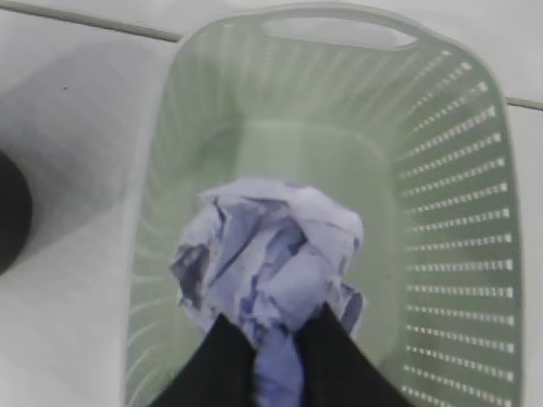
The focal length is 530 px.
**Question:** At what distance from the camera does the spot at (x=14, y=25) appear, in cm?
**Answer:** 29.1cm

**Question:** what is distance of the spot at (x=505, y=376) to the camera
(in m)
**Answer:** 0.224m

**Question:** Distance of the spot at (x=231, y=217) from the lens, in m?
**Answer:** 0.116m

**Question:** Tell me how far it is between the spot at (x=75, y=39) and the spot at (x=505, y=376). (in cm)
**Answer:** 27.2cm

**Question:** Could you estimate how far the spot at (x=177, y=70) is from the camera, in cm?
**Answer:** 21.8cm

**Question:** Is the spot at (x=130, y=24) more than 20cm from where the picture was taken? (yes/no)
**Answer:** yes

